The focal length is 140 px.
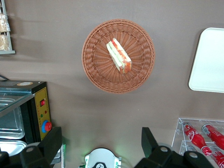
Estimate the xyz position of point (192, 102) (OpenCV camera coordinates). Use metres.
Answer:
(0.375, 0.078, 0.638)

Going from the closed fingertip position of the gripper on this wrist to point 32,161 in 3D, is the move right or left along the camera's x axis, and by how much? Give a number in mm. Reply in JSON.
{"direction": "left", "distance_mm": 41}

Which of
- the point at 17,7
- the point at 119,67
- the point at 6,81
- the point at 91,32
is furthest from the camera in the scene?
the point at 6,81

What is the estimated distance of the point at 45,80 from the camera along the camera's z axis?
643 mm

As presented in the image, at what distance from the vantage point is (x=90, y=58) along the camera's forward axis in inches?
22.78

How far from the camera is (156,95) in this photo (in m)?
0.636

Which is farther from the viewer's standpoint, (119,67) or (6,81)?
(6,81)

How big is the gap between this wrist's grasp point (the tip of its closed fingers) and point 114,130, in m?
0.568

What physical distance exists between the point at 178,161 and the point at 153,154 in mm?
18

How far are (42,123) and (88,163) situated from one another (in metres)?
0.303

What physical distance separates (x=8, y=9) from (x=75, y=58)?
1.091 ft

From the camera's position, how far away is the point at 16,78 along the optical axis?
64.6 centimetres

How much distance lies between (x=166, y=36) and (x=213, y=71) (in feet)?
0.864

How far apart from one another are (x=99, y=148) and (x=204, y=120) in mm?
550

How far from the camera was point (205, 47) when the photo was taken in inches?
22.15

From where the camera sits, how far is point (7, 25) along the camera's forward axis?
559mm

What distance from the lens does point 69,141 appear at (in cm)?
73.7

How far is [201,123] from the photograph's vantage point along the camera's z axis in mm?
666

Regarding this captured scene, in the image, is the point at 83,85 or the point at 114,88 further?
the point at 83,85

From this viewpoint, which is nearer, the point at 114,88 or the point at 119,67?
the point at 119,67

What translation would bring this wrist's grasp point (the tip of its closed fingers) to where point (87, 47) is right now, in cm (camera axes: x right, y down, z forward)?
(-9.1, -20.4, 38.3)

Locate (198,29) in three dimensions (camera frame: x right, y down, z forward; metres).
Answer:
(0.349, -0.228, 0.547)

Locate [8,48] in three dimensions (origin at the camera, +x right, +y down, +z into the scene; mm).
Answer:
(-451, -161, 582)

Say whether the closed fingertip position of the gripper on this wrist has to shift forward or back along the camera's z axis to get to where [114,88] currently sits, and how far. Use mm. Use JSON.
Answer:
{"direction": "forward", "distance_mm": 429}

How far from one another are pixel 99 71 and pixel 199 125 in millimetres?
560

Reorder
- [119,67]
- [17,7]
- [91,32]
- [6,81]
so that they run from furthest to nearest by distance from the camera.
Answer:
1. [6,81]
2. [17,7]
3. [91,32]
4. [119,67]

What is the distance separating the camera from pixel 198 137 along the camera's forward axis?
21.98 inches
